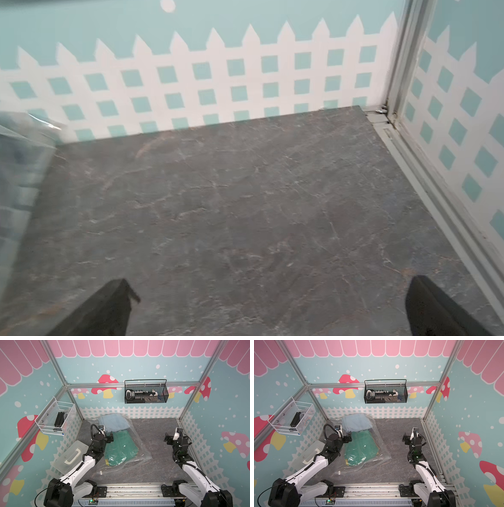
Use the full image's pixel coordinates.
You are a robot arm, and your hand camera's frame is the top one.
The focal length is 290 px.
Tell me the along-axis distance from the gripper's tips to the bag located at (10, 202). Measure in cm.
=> 23.0 cm
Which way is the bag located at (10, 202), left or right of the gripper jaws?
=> left
